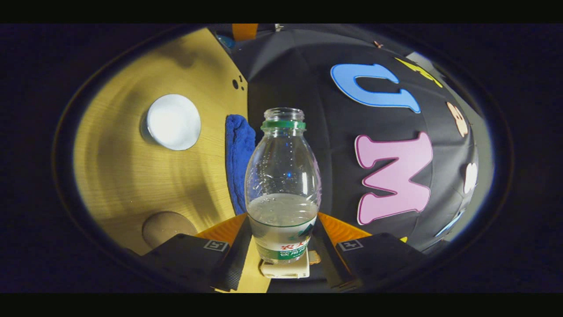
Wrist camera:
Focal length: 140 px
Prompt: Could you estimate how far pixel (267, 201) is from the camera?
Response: 10 cm.

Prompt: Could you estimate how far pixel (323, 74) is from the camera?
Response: 40 cm.

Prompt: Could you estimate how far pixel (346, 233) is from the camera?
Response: 9 cm.

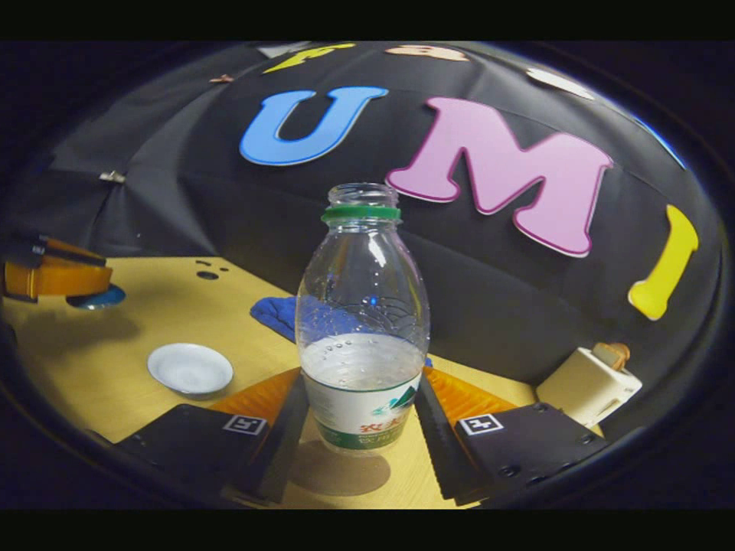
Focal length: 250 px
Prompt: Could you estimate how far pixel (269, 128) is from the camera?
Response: 44 cm.

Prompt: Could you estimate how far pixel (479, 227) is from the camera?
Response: 42 cm.

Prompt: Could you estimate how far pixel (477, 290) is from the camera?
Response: 46 cm.

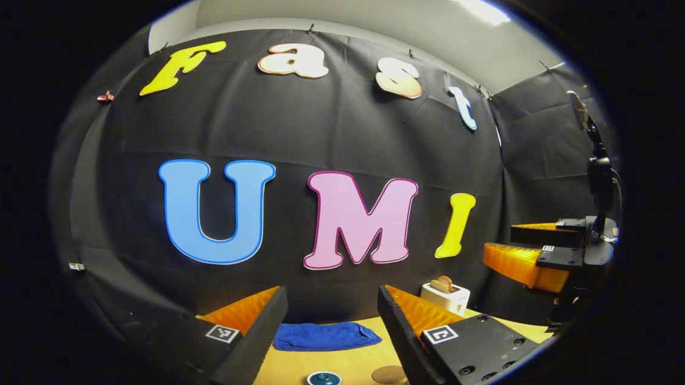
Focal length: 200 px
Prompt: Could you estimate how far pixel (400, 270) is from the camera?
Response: 60 cm.

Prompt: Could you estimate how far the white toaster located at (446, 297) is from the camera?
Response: 52 cm.

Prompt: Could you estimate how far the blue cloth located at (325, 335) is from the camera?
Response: 49 cm.

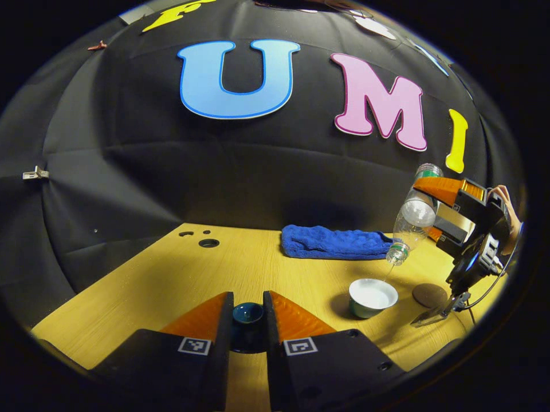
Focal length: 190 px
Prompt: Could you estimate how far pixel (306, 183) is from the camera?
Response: 50 cm.

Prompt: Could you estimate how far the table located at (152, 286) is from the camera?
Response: 24 cm.

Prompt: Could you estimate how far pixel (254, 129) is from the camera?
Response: 42 cm.

